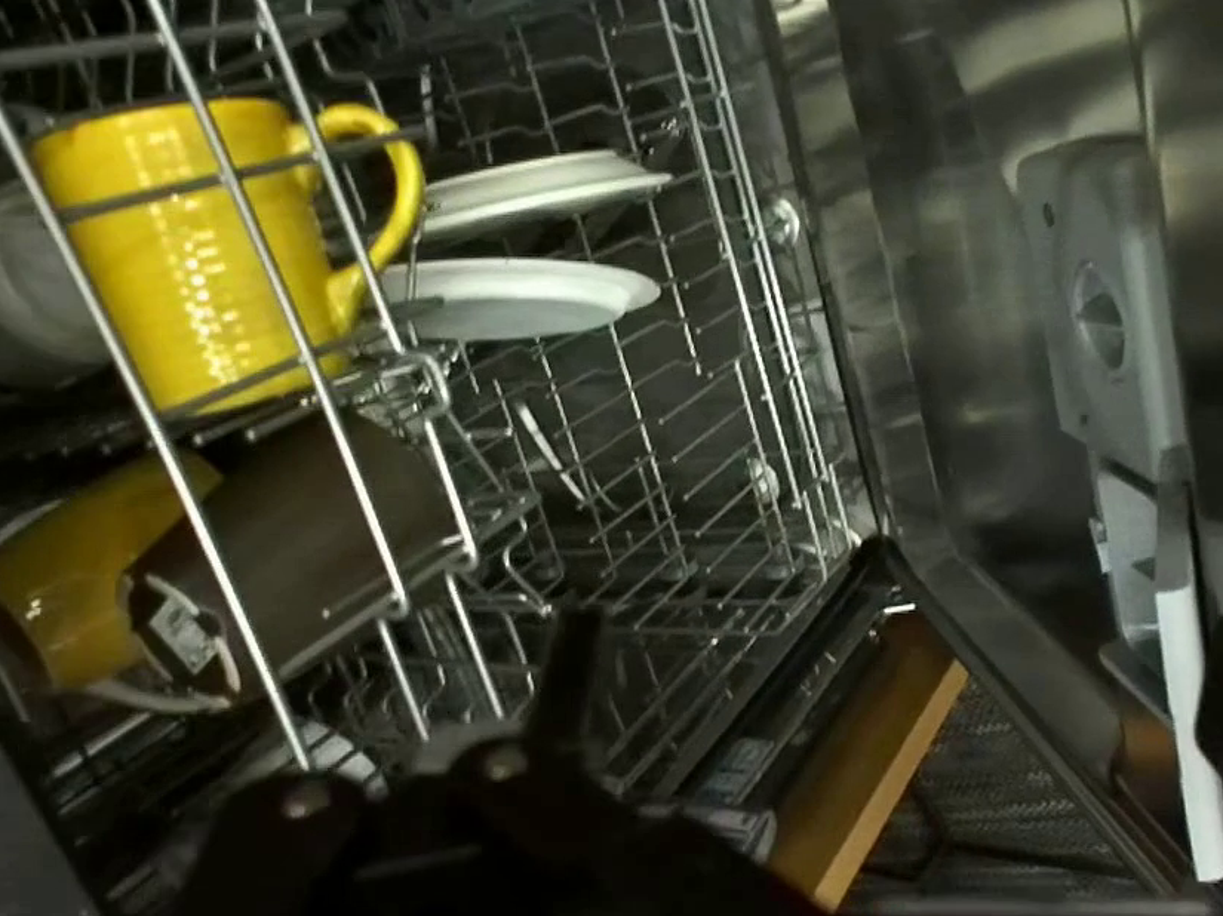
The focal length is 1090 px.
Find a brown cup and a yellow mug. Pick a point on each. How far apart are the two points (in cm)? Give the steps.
Brown cup: at (282, 506), depth: about 41.1 cm
Yellow mug: at (45, 612), depth: about 45.8 cm
Gap in the image plane: about 12.6 cm
Depth gap = 45.8 - 41.1 = 4.7 cm
Total distance = sqrt(gap in the image plane^2 + depth gap^2) = sqrt(12.6^2 + 4.7^2) = 13.4 cm
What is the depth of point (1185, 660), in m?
0.30
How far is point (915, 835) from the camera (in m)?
1.19
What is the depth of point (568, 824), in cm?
10.3
